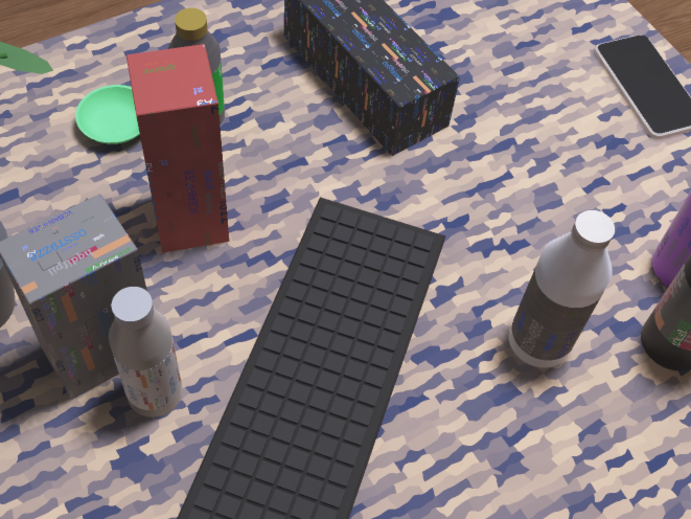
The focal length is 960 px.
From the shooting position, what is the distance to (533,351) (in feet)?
2.81

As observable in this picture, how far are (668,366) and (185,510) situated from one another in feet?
1.47

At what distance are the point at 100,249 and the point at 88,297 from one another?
0.04 meters

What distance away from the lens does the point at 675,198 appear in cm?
98.9

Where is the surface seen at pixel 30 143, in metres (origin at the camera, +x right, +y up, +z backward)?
(-0.324, 0.119, -0.980)

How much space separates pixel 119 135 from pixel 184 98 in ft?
0.82

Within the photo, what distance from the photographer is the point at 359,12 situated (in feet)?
3.28

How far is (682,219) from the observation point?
0.87m

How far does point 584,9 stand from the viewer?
1132mm

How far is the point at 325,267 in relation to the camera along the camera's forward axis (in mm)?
900

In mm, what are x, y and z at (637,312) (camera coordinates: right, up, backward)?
(276, -50, -913)

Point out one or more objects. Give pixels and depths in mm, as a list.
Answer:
- bottle (144, 354): 734 mm
- box (181, 144): 792 mm
- phone (649, 87): 1060 mm
- keyboard (318, 374): 843 mm

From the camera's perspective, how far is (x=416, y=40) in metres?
0.98

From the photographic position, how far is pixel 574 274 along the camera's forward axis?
757mm
